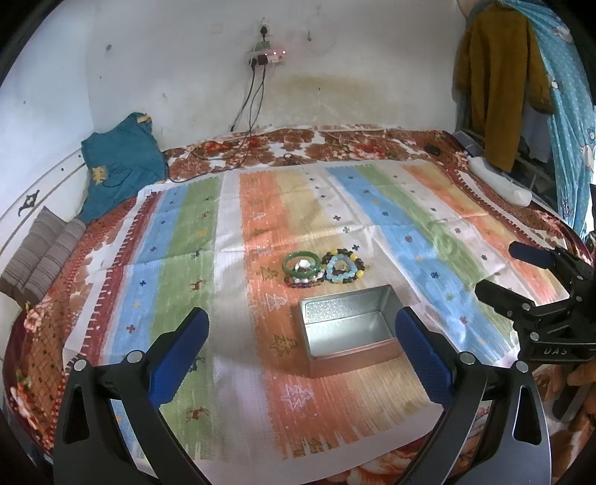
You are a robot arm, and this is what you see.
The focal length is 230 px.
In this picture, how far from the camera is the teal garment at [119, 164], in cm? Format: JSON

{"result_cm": 68.7}

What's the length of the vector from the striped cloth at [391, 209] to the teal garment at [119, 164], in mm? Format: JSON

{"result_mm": 1049}

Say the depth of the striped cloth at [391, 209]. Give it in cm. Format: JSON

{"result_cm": 60.3}

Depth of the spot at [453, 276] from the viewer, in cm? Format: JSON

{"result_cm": 41.1}

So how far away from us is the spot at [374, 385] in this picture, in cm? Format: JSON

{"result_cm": 25.7}

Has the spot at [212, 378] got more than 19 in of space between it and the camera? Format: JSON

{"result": false}

